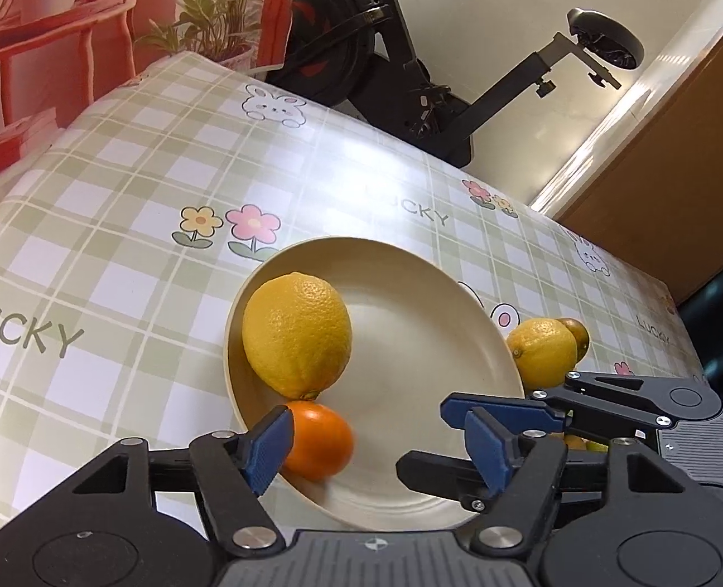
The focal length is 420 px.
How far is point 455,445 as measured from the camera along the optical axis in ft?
0.798

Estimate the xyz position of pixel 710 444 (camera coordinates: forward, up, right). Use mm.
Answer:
(109, -55, 133)

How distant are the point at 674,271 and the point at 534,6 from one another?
2.890ft

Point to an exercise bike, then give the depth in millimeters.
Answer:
[385,52], 1038 millimeters

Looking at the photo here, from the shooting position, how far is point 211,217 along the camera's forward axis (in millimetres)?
278

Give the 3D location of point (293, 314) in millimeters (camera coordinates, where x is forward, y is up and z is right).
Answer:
(194, -10, -32)

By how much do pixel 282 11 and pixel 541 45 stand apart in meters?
0.761

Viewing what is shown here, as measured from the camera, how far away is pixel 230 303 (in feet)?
0.800

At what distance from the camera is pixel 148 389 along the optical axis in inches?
7.52

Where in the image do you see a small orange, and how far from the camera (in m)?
(322, 441), 0.181 m

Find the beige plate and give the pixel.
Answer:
(418, 324)

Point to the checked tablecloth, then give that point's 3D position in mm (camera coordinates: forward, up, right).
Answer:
(106, 251), at (225, 28, -160)

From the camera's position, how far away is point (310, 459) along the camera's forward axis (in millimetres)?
177

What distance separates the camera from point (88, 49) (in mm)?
553

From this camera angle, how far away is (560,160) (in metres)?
1.176

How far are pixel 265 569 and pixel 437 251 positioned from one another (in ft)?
1.102

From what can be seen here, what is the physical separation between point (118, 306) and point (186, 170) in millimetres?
134

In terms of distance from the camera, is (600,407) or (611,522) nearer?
(611,522)

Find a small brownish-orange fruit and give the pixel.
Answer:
(578, 333)

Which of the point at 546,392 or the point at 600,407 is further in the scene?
the point at 546,392

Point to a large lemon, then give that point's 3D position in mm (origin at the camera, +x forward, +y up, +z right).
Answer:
[296, 341], at (189, -22, -30)

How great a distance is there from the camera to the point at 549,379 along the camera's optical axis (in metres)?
0.275

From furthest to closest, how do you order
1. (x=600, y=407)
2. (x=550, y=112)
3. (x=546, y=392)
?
1. (x=550, y=112)
2. (x=546, y=392)
3. (x=600, y=407)
